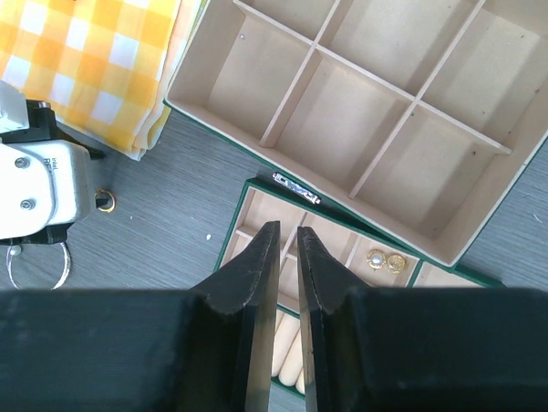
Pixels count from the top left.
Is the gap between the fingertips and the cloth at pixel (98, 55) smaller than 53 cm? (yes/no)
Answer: yes
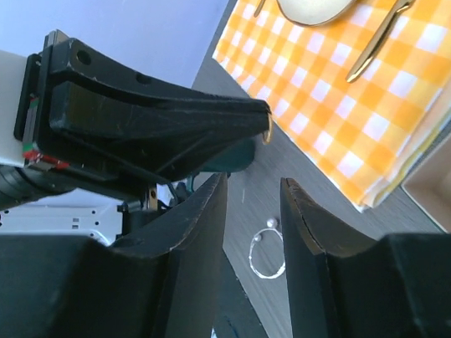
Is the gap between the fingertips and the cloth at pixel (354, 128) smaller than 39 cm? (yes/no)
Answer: yes
